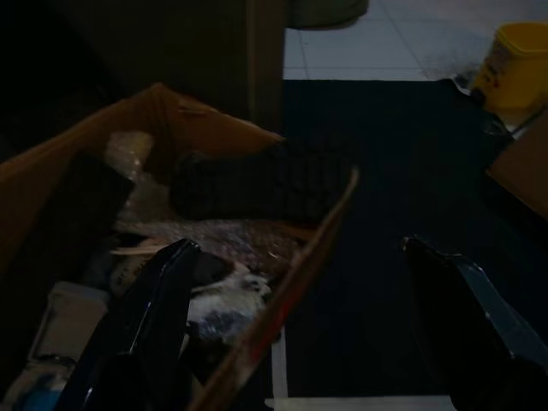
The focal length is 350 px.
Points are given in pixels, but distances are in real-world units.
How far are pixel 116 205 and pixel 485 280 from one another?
0.32 meters

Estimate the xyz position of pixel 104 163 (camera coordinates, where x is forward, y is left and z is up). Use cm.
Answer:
(35.7, 17.7, 4.4)

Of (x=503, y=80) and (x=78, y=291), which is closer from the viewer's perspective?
(x=78, y=291)

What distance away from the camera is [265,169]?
1.262 feet

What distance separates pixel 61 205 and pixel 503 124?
1457 millimetres

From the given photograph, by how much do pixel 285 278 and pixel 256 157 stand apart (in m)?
0.16

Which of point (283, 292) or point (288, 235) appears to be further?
point (288, 235)

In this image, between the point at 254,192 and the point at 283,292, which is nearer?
the point at 283,292

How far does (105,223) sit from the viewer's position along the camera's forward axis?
0.33 meters

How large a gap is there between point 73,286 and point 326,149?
0.27 meters

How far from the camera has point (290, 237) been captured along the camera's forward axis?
1.281 feet

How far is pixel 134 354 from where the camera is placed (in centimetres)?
6.7

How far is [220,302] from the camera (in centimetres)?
33.0

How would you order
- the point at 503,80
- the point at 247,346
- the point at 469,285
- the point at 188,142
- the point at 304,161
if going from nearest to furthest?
the point at 469,285
the point at 247,346
the point at 304,161
the point at 188,142
the point at 503,80

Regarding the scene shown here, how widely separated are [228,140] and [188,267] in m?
0.37

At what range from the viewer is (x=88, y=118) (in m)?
0.42

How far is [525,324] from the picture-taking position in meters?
0.07

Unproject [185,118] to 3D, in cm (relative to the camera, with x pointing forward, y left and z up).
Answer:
(47.0, 12.3, 11.7)

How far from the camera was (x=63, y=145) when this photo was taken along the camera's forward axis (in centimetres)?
40.1

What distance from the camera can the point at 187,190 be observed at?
40.3 centimetres

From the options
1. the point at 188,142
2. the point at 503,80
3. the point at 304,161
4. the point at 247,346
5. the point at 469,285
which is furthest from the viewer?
the point at 503,80

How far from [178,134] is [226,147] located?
0.08 meters

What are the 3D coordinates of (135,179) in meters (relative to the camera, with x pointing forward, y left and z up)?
(0.353, 0.143, 0.027)
